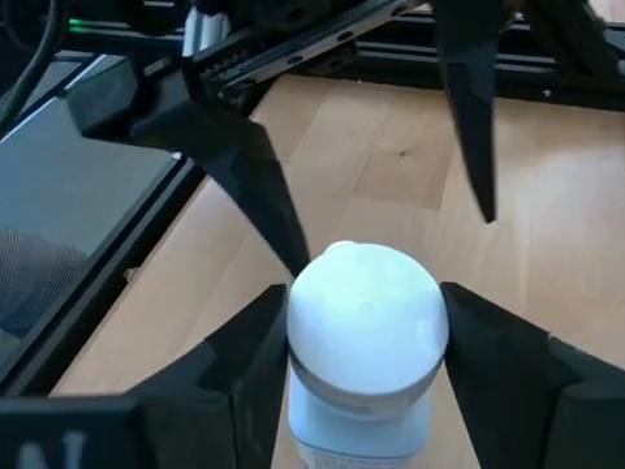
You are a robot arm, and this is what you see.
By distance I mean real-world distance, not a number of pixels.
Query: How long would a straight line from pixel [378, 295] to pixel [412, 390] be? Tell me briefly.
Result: About 0.023 m, straight-line.
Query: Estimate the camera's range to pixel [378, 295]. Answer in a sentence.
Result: I'd estimate 0.103 m.
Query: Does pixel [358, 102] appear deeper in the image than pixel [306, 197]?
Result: yes
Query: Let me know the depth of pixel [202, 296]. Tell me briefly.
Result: Roughly 0.212 m.
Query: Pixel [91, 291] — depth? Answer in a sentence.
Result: I'd estimate 0.219 m.
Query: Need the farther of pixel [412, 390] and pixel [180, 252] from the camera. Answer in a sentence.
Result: Pixel [180, 252] is farther.
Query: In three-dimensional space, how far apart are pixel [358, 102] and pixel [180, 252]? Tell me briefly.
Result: Approximately 0.159 m.
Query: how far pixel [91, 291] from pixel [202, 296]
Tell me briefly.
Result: Estimated: 0.058 m.
